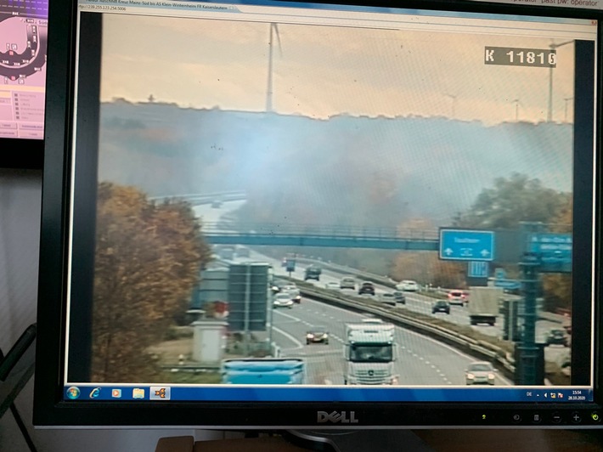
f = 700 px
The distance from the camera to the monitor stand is 548 mm.
